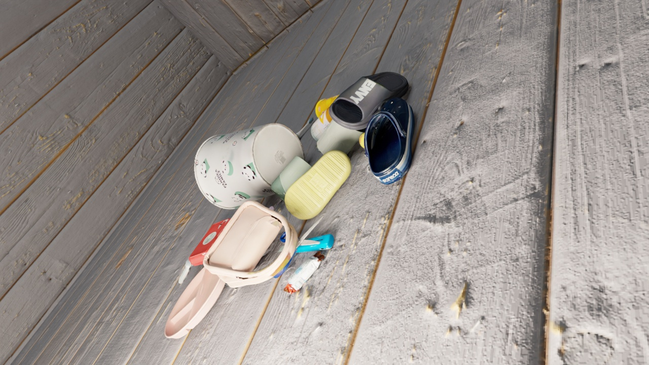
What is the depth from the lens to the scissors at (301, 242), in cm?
98.3
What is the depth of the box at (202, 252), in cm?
133.5
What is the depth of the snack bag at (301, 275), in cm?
90.2
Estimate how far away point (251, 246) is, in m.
0.980
